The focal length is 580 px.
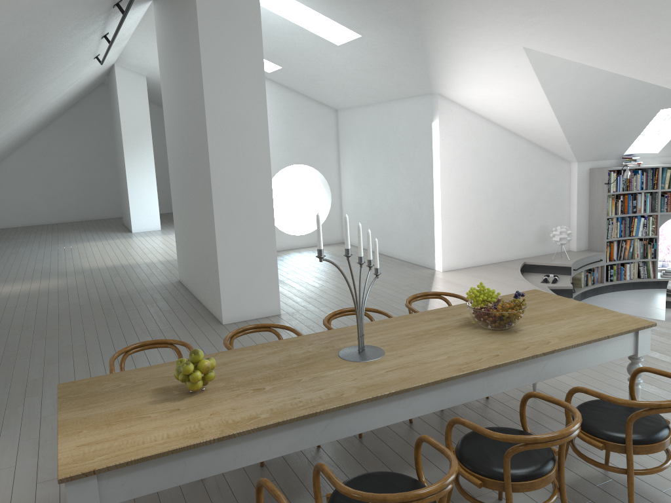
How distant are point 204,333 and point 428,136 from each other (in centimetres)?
441

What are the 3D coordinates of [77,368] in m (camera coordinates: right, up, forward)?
(-2.44, -1.27, 5.50)

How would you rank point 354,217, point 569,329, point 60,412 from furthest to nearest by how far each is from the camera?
1. point 354,217
2. point 569,329
3. point 60,412

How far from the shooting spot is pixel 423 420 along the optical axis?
4153 millimetres

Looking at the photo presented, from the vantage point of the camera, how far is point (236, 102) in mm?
6403

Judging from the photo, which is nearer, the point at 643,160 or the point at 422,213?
the point at 422,213

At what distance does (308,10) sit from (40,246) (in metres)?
9.08

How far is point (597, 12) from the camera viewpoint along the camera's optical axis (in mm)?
4860

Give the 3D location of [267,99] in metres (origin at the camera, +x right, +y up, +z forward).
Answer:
(-1.25, 2.48, 10.67)

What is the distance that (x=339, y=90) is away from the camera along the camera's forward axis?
9.85 metres

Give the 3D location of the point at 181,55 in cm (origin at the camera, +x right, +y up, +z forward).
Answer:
(-188, 217, 707)

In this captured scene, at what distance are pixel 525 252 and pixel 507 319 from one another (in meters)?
6.28

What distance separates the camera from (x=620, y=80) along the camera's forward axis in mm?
7234

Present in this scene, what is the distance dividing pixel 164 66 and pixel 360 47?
2804mm

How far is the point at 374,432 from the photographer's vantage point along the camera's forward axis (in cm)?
401

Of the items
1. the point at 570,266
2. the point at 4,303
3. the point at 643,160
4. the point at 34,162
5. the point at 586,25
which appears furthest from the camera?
the point at 34,162

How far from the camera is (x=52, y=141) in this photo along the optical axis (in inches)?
680

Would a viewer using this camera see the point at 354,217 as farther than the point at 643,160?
Yes

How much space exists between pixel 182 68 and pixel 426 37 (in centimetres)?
294

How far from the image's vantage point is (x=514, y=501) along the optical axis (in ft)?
10.4

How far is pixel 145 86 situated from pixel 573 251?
10.6m

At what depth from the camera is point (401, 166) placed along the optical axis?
940 centimetres

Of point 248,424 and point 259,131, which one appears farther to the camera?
point 259,131
